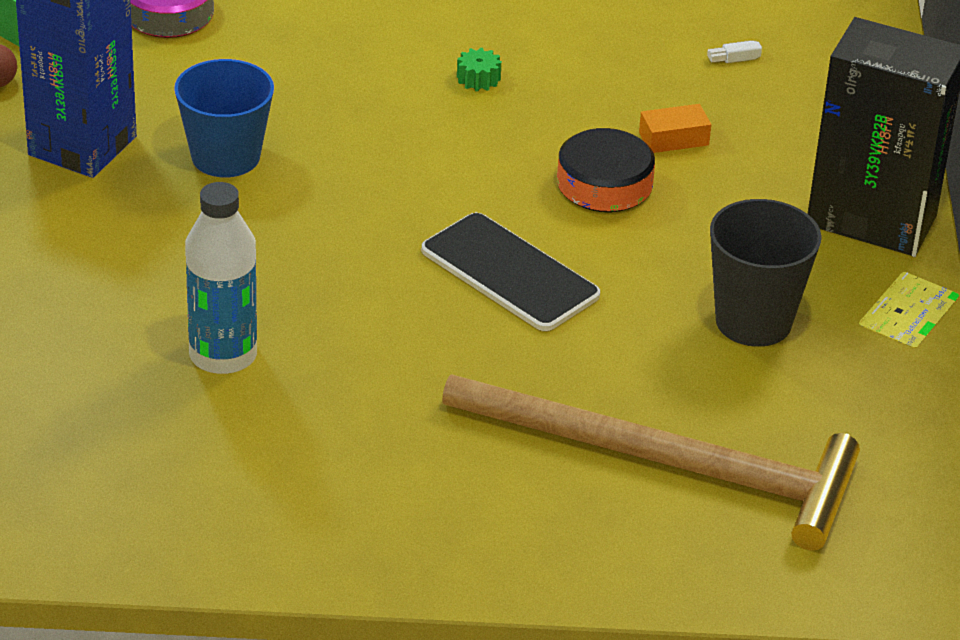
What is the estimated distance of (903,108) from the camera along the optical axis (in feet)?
7.69

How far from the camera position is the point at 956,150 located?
2.84 m

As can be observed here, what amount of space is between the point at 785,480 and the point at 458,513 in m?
0.25

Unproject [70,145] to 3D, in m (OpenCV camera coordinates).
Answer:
(-0.357, -0.152, 2.457)

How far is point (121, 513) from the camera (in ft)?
7.05

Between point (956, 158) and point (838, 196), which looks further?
point (956, 158)

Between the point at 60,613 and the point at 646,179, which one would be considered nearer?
the point at 60,613

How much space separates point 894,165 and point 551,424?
39.6 centimetres

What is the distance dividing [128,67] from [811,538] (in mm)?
751

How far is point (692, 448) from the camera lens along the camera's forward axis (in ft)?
7.21

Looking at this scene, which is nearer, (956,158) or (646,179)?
(646,179)

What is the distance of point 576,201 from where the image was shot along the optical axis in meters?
2.46

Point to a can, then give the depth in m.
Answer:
(605,170), 2.450 m

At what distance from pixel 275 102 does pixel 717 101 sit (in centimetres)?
40.6

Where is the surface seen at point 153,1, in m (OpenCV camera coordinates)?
(-0.304, -0.296, 2.622)

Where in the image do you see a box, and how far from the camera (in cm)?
(885, 135), 236.8 cm

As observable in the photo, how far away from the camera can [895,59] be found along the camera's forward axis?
2342 mm

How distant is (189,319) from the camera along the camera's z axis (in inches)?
89.10

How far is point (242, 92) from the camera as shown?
8.187 ft
